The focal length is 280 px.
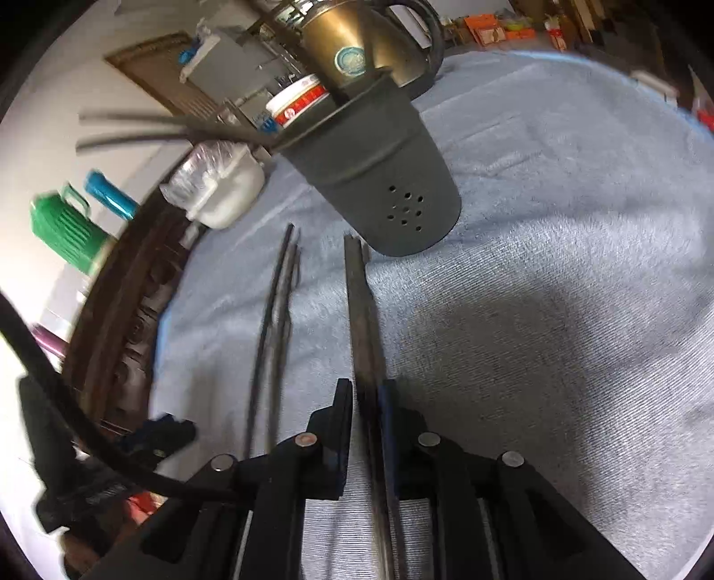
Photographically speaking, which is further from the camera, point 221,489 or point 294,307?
point 294,307

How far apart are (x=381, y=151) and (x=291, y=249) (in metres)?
0.17

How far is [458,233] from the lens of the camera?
15.6cm

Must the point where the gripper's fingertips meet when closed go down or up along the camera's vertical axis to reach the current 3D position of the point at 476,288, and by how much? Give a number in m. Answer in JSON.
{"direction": "up", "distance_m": 0.050}

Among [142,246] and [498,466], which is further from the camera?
[142,246]

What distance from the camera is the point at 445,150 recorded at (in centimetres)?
20.4

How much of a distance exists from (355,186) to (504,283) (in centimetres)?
9.0

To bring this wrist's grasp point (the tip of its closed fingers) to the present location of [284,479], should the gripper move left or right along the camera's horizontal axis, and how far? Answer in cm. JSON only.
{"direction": "left", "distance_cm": 2.2}

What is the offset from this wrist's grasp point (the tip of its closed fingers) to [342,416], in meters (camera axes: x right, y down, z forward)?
(-0.008, 0.000, -0.035)

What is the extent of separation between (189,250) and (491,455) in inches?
28.74

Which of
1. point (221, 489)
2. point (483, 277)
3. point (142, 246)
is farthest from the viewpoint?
point (142, 246)

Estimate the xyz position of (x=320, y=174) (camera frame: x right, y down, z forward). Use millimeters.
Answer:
(-21, -70, 124)

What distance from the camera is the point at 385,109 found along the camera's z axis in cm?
9.9

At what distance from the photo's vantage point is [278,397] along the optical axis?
0.18 m

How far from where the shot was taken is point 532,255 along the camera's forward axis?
0.12 metres

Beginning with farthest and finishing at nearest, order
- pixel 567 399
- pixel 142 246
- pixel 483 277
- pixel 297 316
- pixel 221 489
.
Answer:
pixel 142 246
pixel 297 316
pixel 483 277
pixel 567 399
pixel 221 489

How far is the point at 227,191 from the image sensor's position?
400 mm

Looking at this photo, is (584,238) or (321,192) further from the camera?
(321,192)

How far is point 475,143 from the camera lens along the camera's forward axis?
0.19m

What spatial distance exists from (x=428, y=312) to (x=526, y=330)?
5.4 cm

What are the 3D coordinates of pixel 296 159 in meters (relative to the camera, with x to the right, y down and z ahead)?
(-0.033, -0.077, 0.119)

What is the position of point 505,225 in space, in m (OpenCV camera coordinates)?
(0.082, -0.051, 0.136)

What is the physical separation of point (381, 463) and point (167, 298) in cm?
61.2

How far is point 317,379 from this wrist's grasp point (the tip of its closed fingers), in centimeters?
4.9

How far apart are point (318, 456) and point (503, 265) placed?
4.84 inches

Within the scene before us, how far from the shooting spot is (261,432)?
6.95 inches

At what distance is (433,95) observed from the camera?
280mm
